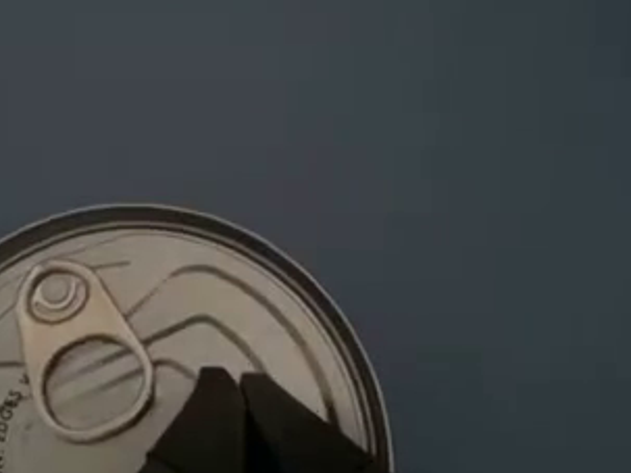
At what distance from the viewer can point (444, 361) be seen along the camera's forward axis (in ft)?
0.486

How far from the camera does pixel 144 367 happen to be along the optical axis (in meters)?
0.121

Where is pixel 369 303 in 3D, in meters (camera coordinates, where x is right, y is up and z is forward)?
(0.011, -0.015, 0.151)

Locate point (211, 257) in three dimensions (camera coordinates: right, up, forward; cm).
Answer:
(-2.1, -0.4, 13.5)

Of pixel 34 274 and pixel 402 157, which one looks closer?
pixel 34 274

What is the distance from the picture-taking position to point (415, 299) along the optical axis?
0.152m

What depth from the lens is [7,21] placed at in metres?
0.170

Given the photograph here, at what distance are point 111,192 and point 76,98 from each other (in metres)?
0.028

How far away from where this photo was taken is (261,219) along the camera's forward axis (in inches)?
6.14

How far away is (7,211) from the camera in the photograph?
15.2cm

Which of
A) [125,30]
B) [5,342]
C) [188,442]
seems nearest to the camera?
[188,442]

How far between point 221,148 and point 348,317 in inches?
1.97

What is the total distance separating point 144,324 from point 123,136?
0.056 m

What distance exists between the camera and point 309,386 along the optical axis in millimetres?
127

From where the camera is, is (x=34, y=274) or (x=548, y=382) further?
(x=548, y=382)

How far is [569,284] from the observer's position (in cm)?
15.7

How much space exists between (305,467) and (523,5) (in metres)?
0.145

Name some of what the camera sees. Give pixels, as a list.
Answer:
- pull ring [80, 363]
